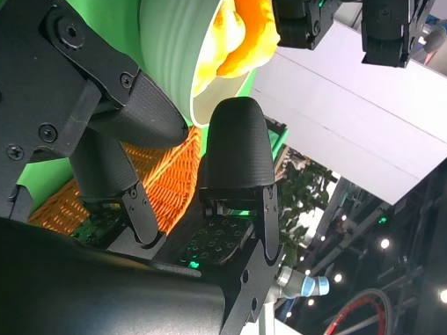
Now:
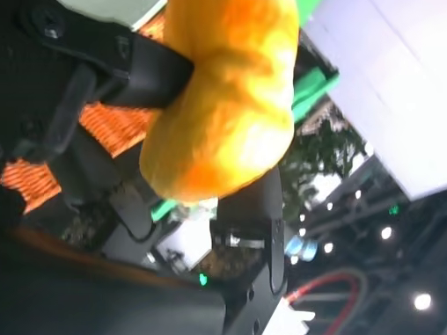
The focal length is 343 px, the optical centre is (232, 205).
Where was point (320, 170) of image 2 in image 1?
[301, 208]
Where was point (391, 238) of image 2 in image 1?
[391, 247]
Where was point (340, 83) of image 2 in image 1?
[290, 131]
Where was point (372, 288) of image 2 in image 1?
[395, 301]
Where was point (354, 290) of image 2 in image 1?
[379, 310]
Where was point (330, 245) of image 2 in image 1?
[339, 276]
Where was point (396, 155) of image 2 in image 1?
[362, 171]
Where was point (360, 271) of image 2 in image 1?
[376, 289]
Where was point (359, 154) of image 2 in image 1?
[330, 182]
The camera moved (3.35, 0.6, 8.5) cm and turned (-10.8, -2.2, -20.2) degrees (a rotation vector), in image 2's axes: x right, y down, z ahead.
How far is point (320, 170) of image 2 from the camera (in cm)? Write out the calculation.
In image 1: (301, 208)
Lens distortion: small
Corrected for the turn = (301, 208) rotated by (10.8, 2.2, 20.2) degrees = (321, 170)
Disparity in x = 321 - 320 = 1 px, too small to triangulate
Estimated depth: about 450.0 cm
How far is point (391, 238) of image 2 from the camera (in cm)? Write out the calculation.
In image 1: (391, 247)
Lens distortion: small
Corrected for the turn = (391, 247) rotated by (10.8, 2.2, 20.2) degrees = (390, 238)
Disparity in x = 390 - 391 = -1 px, too small to triangulate
Estimated depth: about 535.6 cm
